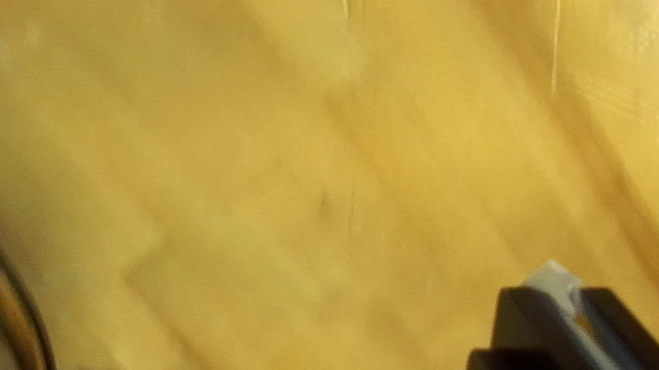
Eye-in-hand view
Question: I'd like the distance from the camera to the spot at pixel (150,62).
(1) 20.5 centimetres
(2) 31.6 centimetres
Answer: (2)

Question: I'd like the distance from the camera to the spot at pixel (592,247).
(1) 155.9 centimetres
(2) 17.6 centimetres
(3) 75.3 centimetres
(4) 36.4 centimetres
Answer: (4)

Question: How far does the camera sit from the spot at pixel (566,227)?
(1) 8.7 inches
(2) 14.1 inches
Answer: (2)

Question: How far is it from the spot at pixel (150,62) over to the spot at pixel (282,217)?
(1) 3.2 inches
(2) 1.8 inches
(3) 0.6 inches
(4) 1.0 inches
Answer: (1)

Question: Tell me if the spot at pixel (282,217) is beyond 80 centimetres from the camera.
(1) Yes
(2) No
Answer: (2)

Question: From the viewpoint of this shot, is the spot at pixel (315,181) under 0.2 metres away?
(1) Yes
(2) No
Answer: (2)

